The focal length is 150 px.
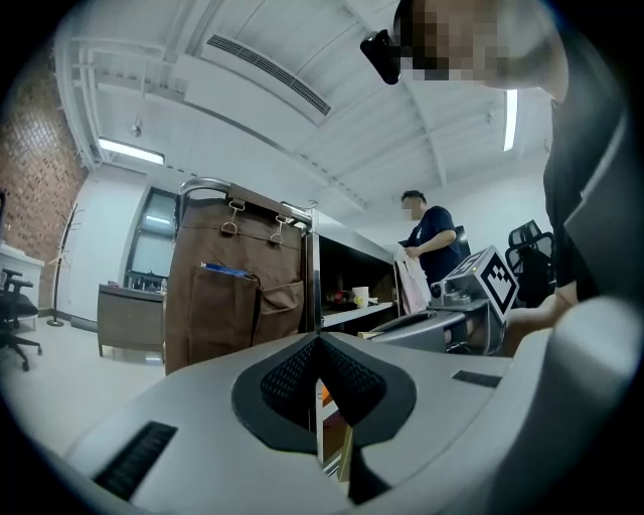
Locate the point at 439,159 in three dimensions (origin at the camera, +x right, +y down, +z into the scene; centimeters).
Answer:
(213.0, -176.6, 206.9)

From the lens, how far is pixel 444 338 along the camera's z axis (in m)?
0.109

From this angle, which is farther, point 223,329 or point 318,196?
point 318,196

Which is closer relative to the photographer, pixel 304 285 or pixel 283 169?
pixel 304 285

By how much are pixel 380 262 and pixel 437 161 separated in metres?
2.873

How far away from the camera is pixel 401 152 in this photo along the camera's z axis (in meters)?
2.149

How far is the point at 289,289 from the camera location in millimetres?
293

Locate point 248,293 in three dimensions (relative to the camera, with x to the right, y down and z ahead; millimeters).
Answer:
(-127, 64, 242)

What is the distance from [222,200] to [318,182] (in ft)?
9.421

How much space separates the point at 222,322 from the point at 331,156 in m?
2.810

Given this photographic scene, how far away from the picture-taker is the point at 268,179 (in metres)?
2.576

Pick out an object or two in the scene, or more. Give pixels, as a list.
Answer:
- person (432,245)

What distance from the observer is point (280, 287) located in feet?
0.909

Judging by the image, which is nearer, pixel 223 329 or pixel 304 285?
pixel 223 329

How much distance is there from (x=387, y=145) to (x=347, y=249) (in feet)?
8.297

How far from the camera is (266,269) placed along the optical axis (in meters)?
0.321

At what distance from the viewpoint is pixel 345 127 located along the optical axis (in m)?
1.778

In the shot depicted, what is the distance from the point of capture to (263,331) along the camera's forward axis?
261mm
